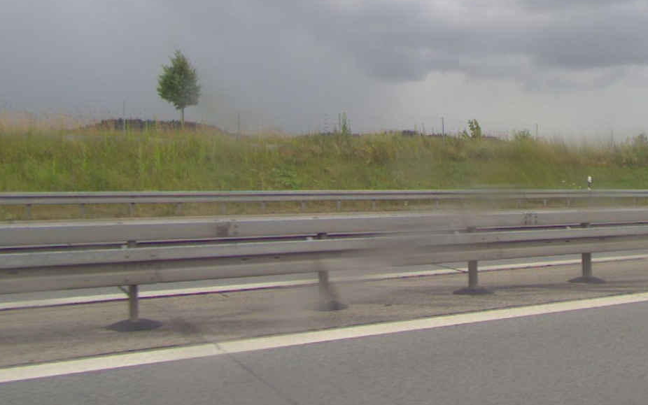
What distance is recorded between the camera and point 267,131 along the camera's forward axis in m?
26.6

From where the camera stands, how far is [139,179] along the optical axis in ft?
72.4

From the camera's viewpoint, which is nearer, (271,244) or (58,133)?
(271,244)

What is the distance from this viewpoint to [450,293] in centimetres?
785

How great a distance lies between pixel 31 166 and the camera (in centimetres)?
2130

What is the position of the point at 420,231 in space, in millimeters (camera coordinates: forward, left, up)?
(7566, -1068, -312)

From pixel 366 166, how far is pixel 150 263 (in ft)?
67.4

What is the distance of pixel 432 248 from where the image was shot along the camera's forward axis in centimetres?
769

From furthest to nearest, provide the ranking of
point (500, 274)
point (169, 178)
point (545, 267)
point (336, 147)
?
1. point (336, 147)
2. point (169, 178)
3. point (545, 267)
4. point (500, 274)

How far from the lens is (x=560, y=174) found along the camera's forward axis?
3052 centimetres

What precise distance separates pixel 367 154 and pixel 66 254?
21594 millimetres

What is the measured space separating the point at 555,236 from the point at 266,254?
154 inches

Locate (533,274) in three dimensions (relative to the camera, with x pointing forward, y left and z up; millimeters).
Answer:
(9543, -2937, -967)

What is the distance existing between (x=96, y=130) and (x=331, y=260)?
18.3 m

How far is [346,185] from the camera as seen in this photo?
75.6ft

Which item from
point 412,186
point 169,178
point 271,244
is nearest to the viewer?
point 271,244

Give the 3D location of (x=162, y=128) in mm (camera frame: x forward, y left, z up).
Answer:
(24677, 5690, 2529)

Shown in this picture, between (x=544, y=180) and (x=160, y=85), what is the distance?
17.2 metres

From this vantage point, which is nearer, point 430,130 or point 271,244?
point 271,244

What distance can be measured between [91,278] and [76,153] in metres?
17.6

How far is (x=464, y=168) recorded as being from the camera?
2843 centimetres

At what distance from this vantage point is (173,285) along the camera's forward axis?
29.2ft

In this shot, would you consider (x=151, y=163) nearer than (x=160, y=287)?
No
